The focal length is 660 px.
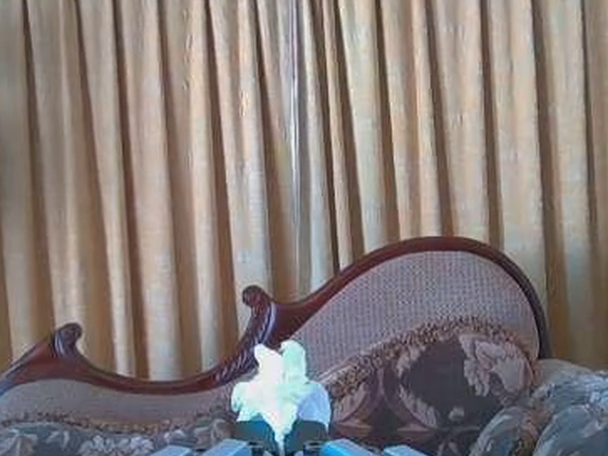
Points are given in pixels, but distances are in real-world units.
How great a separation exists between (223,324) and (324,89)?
0.94 meters

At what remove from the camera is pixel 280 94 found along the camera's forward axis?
2.45 m

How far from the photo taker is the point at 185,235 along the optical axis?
243.2 centimetres

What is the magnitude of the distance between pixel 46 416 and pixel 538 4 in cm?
218.3

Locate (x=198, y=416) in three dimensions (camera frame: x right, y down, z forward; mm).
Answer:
(-276, 494, 1670)

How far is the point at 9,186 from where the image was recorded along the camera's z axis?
244.1 cm

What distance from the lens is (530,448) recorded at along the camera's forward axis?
123.9cm

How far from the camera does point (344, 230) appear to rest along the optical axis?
96.56 inches

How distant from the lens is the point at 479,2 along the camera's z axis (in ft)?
8.26

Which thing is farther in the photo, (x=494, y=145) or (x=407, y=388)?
(x=494, y=145)

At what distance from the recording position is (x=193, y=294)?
2.43 meters

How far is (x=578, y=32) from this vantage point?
2.51m

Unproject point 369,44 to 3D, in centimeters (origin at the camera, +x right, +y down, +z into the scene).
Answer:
(23.4, -66.9, 249.8)

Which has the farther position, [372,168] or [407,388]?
[372,168]

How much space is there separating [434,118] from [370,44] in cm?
35.8

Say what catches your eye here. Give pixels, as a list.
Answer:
- paper wad (278,386)

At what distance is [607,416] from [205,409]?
3.199 ft

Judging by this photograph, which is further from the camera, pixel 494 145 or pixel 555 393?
pixel 494 145
